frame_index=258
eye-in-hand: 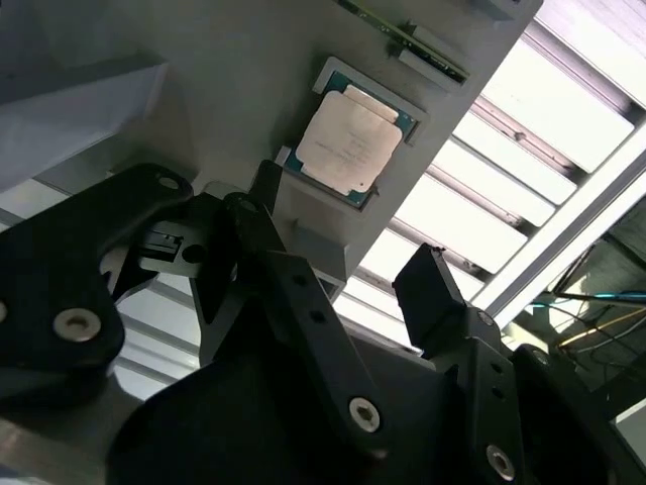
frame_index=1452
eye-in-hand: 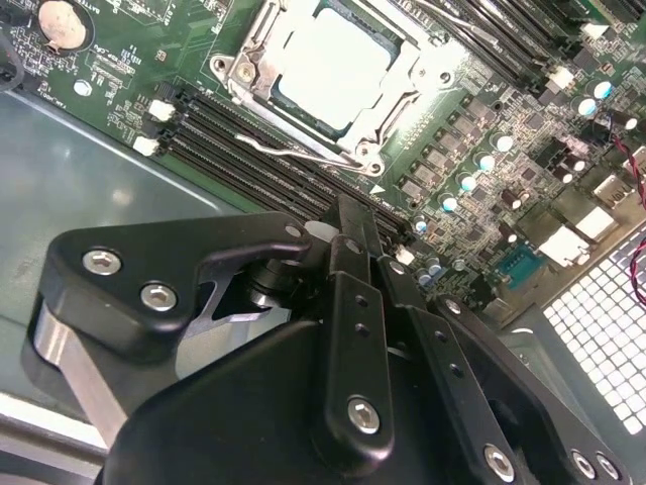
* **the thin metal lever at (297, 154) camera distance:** 214 millimetres
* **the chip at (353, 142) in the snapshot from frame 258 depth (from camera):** 196 millimetres
